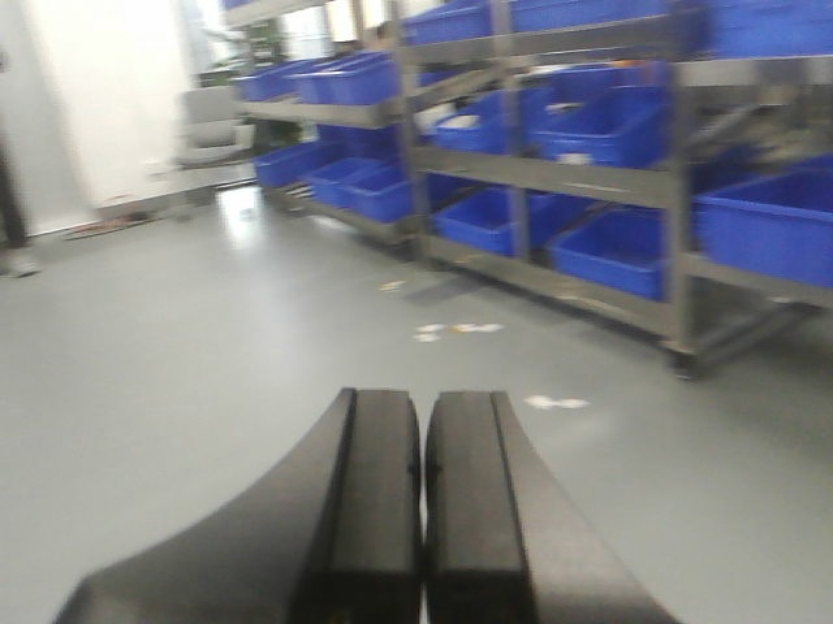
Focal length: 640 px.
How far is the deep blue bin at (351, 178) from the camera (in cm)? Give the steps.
Physical span: about 37.8 cm
Edges: (315, 197), (381, 164)
Span in the image = sqrt((381 - 315)^2 + (197 - 164)^2) = 74 px
Distance from the camera = focal length * physical span / span in the image = 640 * 37.8 / 74 = 326.9 cm
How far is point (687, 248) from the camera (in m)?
1.699
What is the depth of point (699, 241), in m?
1.707
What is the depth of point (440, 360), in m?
2.097
